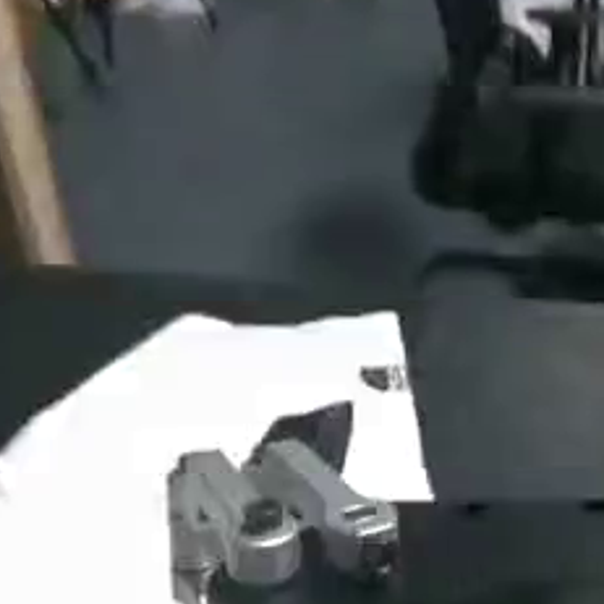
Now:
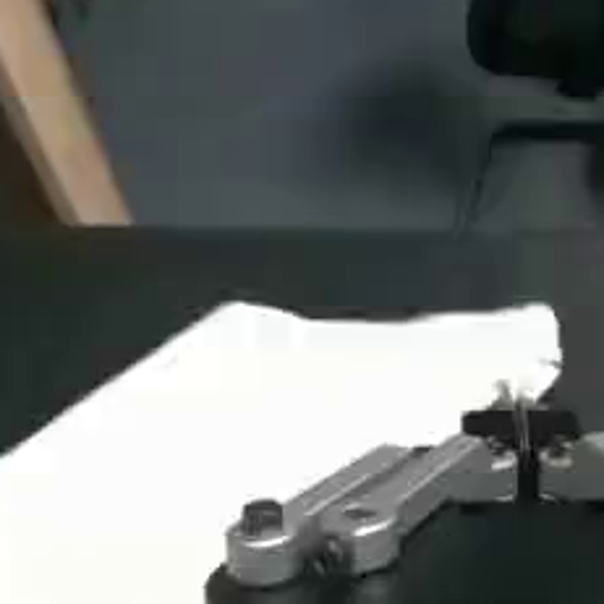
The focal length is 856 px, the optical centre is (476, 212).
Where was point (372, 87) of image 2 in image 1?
[321, 211]
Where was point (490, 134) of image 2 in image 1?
[429, 259]
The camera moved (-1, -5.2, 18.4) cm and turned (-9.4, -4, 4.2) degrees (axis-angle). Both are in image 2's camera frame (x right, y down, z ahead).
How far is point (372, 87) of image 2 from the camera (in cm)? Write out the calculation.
Match in image 1: (321, 211)
Lens distortion: small
Without the rotation = (321, 211) rotated by (9.4, 4, -4.2) degrees = (376, 79)
Parallax in y = 79 - 87 = -8 px, too small to triangulate
Depth by eye ≈ 233.6 cm
